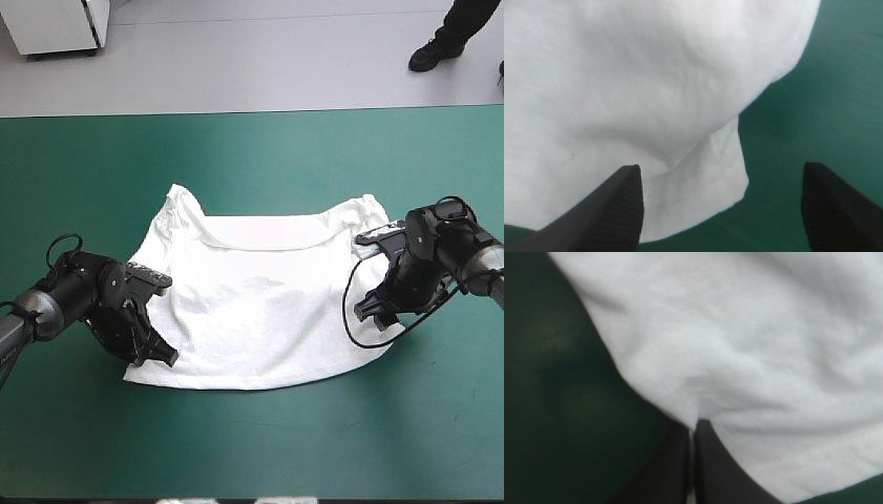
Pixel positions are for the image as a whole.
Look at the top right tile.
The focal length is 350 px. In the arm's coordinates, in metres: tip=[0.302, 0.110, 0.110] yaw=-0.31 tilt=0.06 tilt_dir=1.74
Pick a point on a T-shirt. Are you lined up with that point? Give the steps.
T-shirt: at (632, 65)
Going straight down, the gripper lands at: (719, 162)
Error right in the picture ≈ -0.033 m
Error up in the picture ≈ 0.040 m
Picture right, in the arm's axes = (cos(yaw), sin(yaw)) = (cos(-0.31), sin(-0.31)) = (0.952, -0.305)
Picture up, in the arm's axes = (-sin(yaw), cos(yaw)) = (0.305, 0.952)
Move = error right × picture right + error up × picture up = -0.033 × (0.952, -0.305) + 0.040 × (0.305, 0.952) = (-0.019, 0.048) m
New position = tip + move = (0.302, 0.110) + (-0.019, 0.048) = (0.283, 0.158) m
Length of the move = √((-0.019)² + 0.048²) = 0.052 m
Lined up (within 0.02 m)? 0.052 ≥ 0.02, so no
